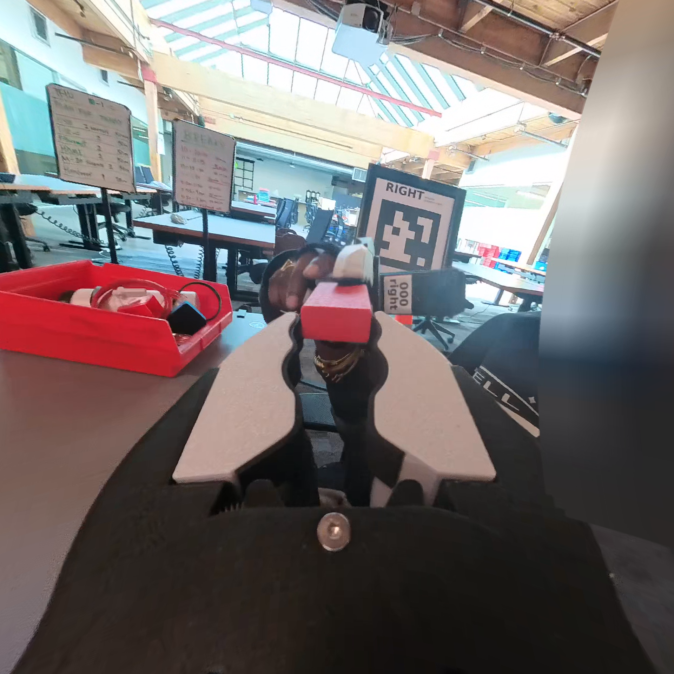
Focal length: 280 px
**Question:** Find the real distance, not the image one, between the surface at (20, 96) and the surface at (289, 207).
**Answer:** 14.8 ft

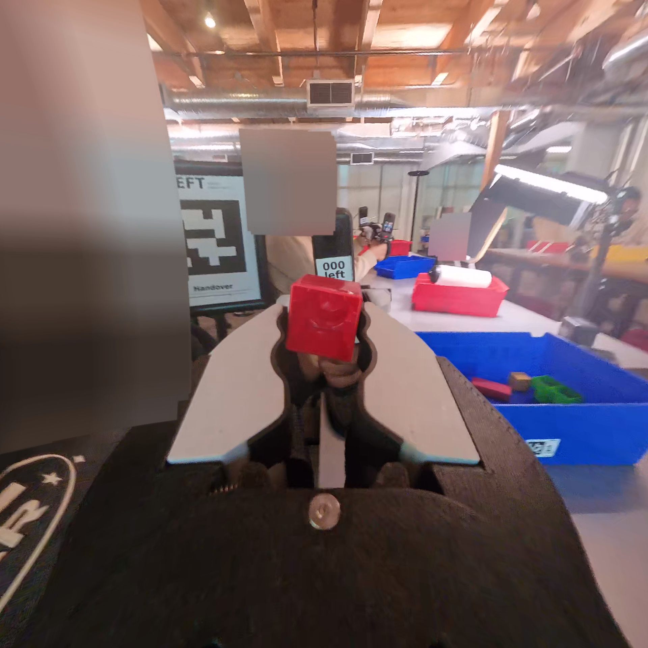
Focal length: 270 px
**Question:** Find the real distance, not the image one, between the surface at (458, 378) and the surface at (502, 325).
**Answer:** 3.0 ft

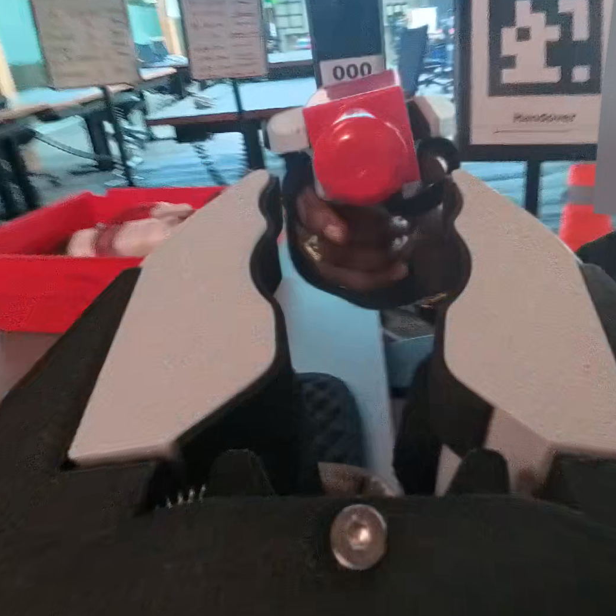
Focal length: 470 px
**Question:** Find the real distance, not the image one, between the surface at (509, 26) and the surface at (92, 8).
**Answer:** 4.2 ft

